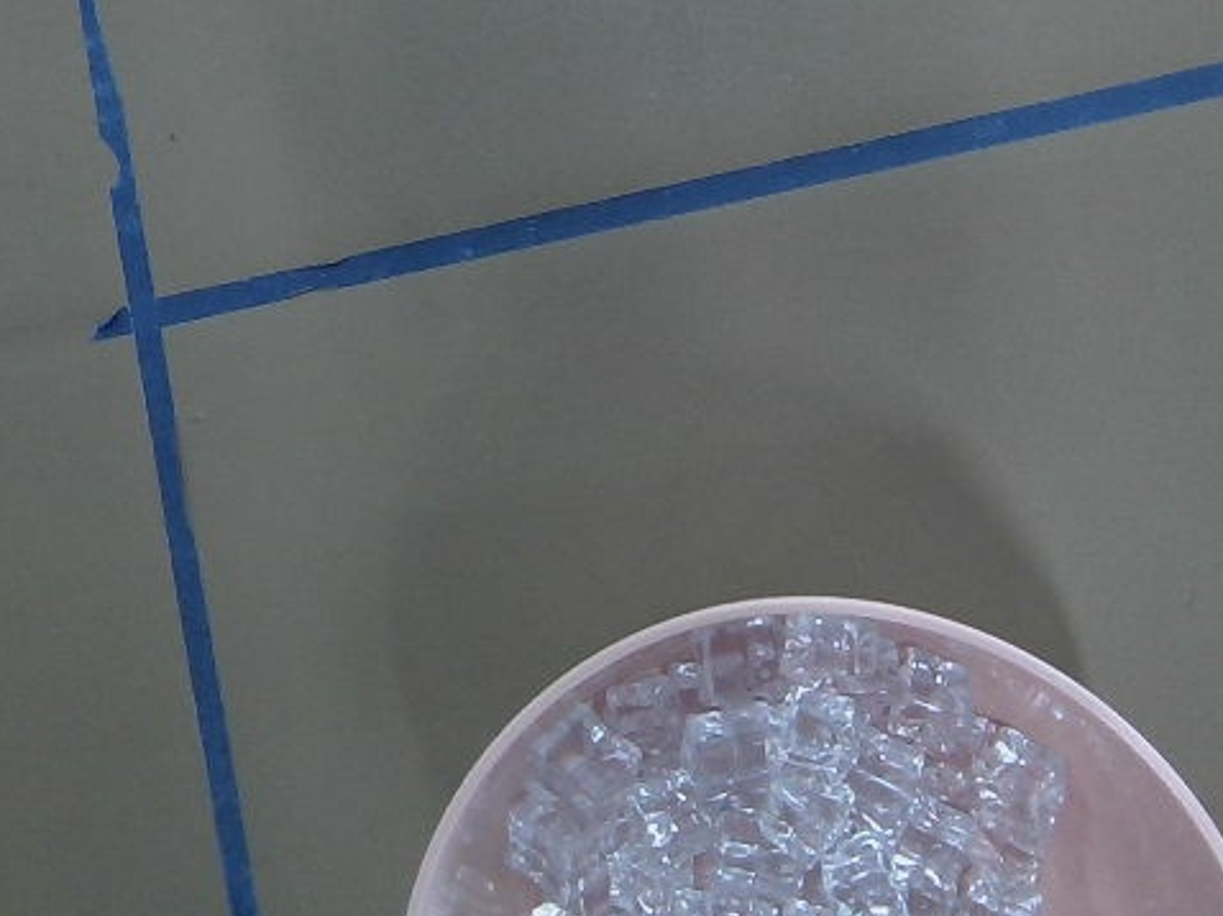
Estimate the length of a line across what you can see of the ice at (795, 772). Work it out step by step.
Actual size ≈ 14.4 cm
Edge pixels: (530, 772), (1063, 772)
Apparent size = 1063 − 530 = 533 px
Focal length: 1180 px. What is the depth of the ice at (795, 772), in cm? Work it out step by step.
Distance = focal length × actual size / apparent size = 1180 × 14.4 / 533 = 31.9 cm
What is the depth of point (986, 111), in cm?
36.8
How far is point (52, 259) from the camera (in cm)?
40.7
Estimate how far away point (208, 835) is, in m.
0.392
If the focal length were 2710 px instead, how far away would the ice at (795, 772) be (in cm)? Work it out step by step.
Distance = focal length × actual size / apparent size = 2710 × 14.4 / 533 = 73.2 cm
